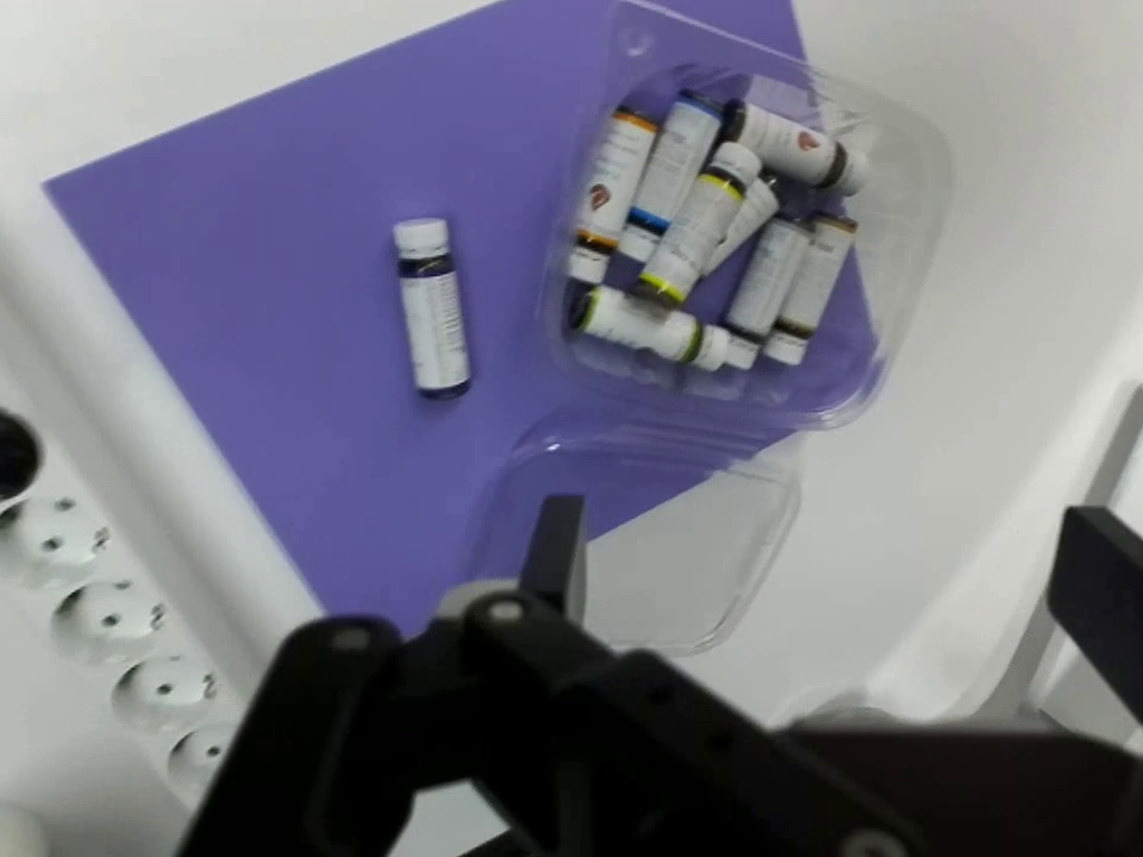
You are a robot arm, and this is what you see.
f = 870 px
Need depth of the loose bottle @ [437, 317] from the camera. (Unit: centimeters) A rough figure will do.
38 cm or so.
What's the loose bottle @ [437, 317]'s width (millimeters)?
Maybe 26 mm.
